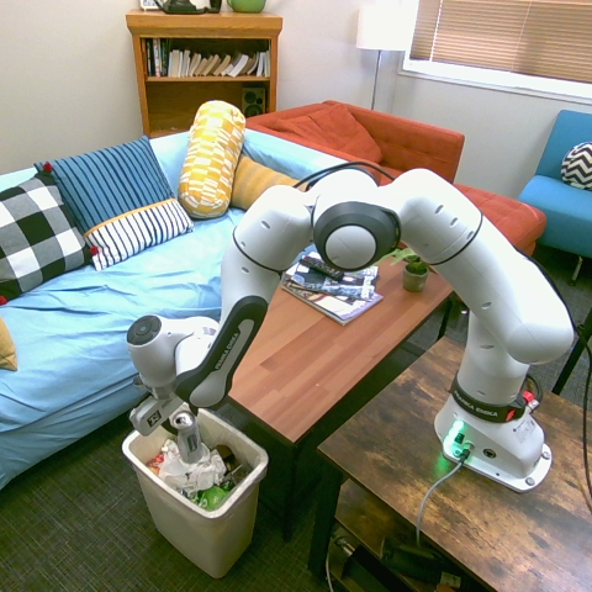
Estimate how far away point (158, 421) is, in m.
1.025
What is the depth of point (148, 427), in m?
1.008
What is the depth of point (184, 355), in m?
0.888
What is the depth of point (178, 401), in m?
1.047
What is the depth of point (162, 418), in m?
1.031
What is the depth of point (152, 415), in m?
1.003
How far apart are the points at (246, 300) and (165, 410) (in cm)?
37.9
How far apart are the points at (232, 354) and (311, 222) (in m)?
0.259
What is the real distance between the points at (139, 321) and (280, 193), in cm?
36.5
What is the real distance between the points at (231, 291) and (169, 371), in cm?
24.2
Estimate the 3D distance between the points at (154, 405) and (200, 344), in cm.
19.5
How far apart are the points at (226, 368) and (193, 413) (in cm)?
33.3
